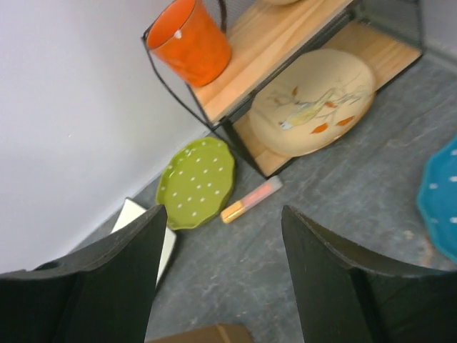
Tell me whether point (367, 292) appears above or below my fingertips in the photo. below
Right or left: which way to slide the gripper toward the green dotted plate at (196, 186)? left
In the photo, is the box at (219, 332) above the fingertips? no
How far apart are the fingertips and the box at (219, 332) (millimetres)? 256
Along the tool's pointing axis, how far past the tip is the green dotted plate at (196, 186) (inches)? 10.1
